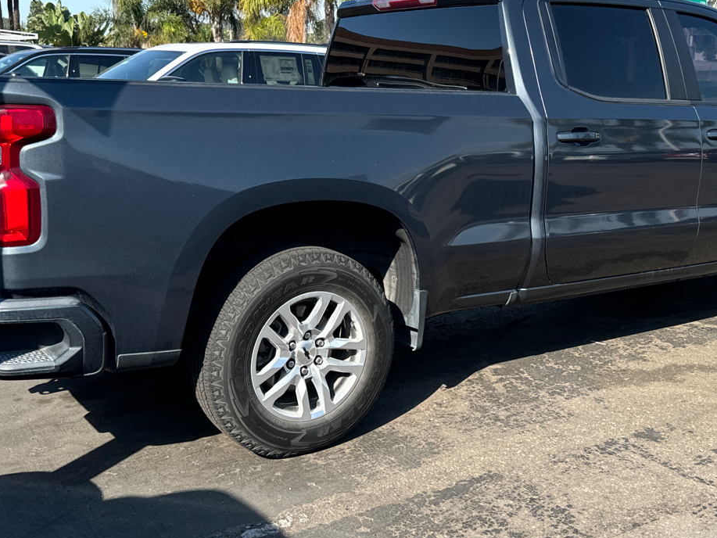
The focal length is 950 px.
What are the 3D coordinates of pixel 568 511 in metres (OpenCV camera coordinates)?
(0.75, 0.86, 3.42)

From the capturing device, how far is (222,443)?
13.5ft

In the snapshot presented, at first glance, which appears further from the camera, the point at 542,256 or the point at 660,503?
the point at 542,256

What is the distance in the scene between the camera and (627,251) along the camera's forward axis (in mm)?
4633

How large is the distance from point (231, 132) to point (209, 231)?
0.37 meters

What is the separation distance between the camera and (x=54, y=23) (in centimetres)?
3885

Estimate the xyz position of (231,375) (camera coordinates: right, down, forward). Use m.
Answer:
(-0.47, 0.40, 3.61)

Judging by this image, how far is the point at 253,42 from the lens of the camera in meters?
9.39

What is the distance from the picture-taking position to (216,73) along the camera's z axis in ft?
30.2

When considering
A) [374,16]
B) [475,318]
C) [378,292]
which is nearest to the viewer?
[378,292]

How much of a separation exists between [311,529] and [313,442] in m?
0.56

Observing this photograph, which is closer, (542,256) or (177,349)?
(177,349)

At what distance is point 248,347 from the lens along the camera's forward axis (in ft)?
11.9

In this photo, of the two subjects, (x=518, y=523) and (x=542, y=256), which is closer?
(x=518, y=523)

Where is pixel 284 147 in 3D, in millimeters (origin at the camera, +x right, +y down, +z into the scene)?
(-279, -459, 3561)

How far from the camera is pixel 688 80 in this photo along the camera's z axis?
191 inches

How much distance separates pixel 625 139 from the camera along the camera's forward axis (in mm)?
4496

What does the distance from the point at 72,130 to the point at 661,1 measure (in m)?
3.17

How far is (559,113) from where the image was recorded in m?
4.28

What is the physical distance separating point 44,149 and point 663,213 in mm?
3020

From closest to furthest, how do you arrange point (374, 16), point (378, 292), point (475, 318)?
1. point (378, 292)
2. point (374, 16)
3. point (475, 318)

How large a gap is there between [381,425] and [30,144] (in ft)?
6.40

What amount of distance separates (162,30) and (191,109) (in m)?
34.9
